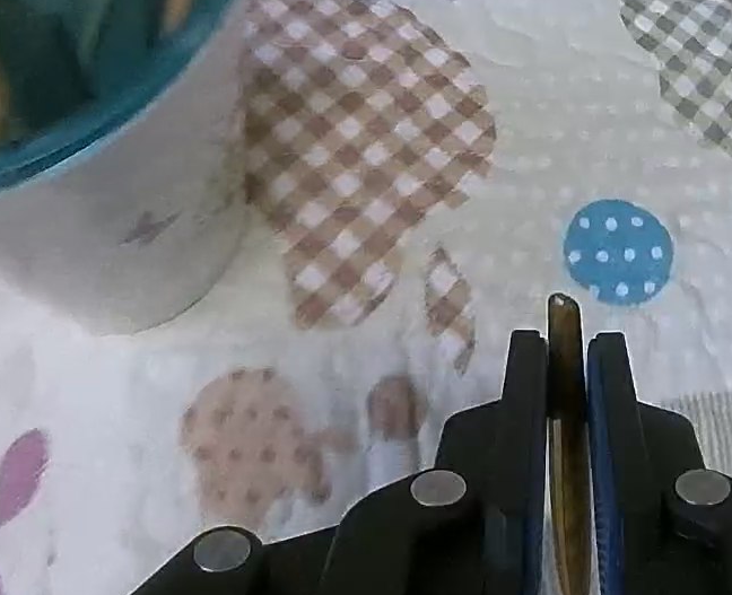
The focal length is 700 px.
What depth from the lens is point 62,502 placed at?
208mm

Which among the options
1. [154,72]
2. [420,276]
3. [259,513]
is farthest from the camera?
[420,276]

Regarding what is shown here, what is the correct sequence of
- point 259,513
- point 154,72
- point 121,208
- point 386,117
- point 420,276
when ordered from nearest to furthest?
point 154,72 → point 121,208 → point 259,513 → point 420,276 → point 386,117

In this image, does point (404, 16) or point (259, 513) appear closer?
point (259, 513)

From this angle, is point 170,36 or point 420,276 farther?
point 420,276

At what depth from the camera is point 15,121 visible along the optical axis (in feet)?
0.583

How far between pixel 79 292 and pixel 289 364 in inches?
2.86

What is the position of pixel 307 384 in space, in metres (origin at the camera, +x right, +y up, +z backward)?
(-0.019, -0.028, -0.222)

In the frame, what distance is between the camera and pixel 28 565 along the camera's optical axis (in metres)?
0.200

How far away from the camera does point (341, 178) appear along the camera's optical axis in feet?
0.814

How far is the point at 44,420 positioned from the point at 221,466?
0.213 feet

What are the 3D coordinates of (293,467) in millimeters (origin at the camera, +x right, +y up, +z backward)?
(-24, -53, -212)

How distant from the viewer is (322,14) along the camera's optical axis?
0.272 m

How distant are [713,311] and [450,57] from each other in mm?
143

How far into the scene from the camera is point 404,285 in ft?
0.766

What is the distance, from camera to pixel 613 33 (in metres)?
0.271

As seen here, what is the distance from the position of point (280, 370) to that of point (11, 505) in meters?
0.108

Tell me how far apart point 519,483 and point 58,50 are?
0.518 ft

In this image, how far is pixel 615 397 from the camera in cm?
9.7

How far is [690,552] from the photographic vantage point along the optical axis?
0.073 meters

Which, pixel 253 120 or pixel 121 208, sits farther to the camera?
pixel 253 120

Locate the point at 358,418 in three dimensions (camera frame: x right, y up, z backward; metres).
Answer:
(-0.003, -0.038, -0.218)

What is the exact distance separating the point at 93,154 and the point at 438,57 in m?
0.176
